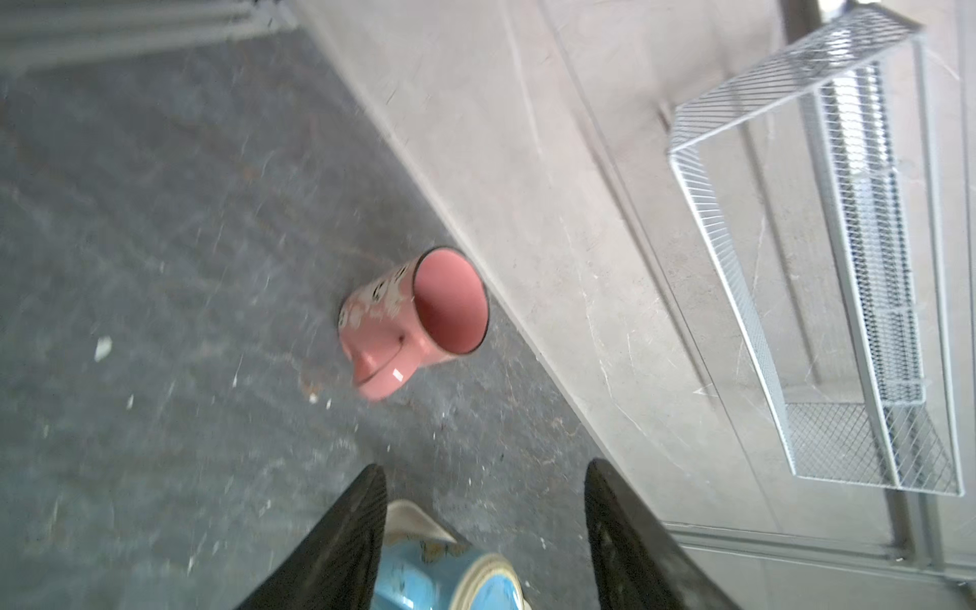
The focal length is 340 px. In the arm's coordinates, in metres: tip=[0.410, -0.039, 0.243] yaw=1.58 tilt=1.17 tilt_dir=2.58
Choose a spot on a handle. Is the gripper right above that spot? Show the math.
Handle: at (384, 382)
Where the gripper would land: (205, 469)
Offset right in the picture ~ 0.060 m
Offset up in the picture ~ 0.049 m
Picture right, in the arm's axes = (cos(yaw), sin(yaw)) = (cos(1.58), sin(1.58)) = (-0.009, 1.000)
Picture up, in the arm's axes = (-sin(yaw), cos(yaw)) = (-1.000, -0.009)
Move = offset right * picture right + offset up * picture up = 0.060 * (-0.009, 1.000) + 0.049 * (-1.000, -0.009) = (-0.050, 0.060) m
Goal = tip + move = (0.410, -0.039) + (-0.050, 0.060) = (0.360, 0.021) m
Length of the move = sqrt((-0.050)**2 + 0.060**2) = 0.078 m
Lined up (within 0.02 m)? 0.078 >= 0.02, so no
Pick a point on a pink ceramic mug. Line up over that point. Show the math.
Pink ceramic mug: at (415, 318)
Where the gripper would land: (205, 469)
Offset right in the picture ~ 0.069 m
Offset up in the picture ~ 0.091 m
Picture right, in the arm's axes = (cos(yaw), sin(yaw)) = (cos(1.58), sin(1.58)) = (-0.009, 1.000)
Picture up, in the arm's axes = (-sin(yaw), cos(yaw)) = (-1.000, -0.009)
Move = offset right * picture right + offset up * picture up = 0.069 * (-0.009, 1.000) + 0.091 * (-1.000, -0.009) = (-0.092, 0.068) m
Goal = tip + move = (0.410, -0.039) + (-0.092, 0.068) = (0.318, 0.029) m
Length of the move = sqrt((-0.092)**2 + 0.068**2) = 0.114 m
Lined up to begin with (within 0.02 m)? 0.114 >= 0.02, so no
